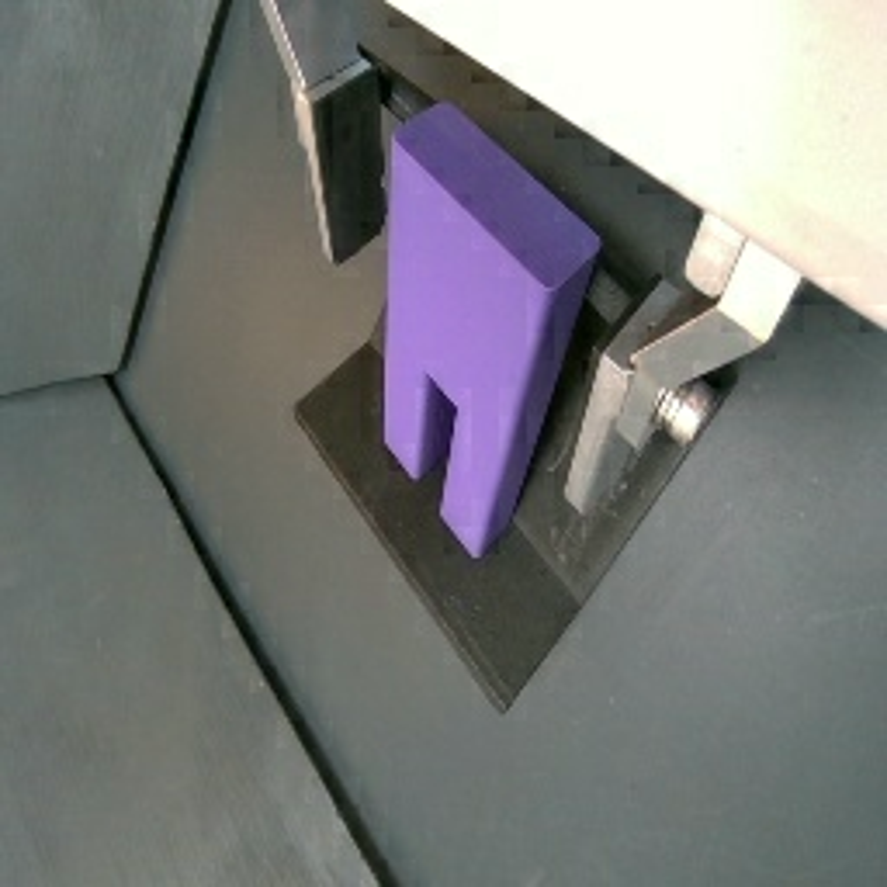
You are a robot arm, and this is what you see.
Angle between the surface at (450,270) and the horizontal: 37 deg
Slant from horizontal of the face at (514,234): 50 deg
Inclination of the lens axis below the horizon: 58 deg
